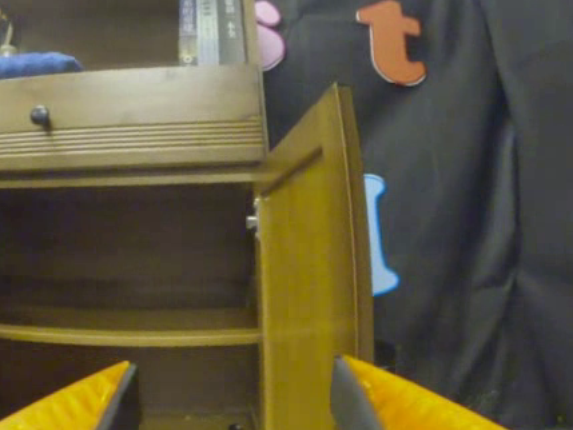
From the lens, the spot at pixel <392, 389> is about 13.1 cm away.
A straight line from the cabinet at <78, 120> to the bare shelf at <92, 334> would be 31.2 cm long.
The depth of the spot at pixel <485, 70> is 108.9 cm.
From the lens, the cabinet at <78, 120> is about 47.2 cm away.
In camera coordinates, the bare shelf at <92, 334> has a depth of 49.3 cm.
